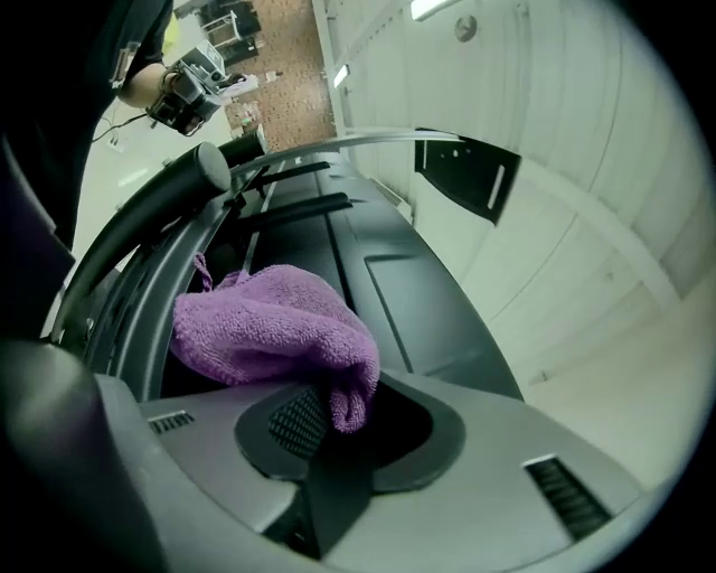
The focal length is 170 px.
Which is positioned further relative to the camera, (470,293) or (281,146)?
(281,146)

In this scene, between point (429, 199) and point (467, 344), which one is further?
point (429, 199)

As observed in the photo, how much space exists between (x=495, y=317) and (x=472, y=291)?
1.156 ft

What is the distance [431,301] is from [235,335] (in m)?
0.149

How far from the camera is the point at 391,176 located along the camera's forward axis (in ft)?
8.092

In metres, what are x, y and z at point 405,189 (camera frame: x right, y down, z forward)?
(0.725, -1.409, 2.212)

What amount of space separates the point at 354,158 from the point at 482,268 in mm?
4093

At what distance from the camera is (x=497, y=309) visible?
1.253m

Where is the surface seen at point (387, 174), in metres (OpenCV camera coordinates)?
(0.542, -1.915, 2.540)

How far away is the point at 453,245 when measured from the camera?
1.657 m

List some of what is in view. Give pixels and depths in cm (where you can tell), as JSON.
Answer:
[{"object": "cloth", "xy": [275, 331], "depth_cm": 7.8}, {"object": "black panel", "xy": [370, 259]}]

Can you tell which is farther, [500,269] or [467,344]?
[500,269]

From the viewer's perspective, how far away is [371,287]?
0.491 ft

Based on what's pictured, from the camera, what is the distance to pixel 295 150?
0.550 feet

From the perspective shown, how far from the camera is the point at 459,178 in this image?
0.691ft

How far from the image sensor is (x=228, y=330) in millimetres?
72

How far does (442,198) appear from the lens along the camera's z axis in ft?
5.153

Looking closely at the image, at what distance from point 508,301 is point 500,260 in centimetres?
35.3
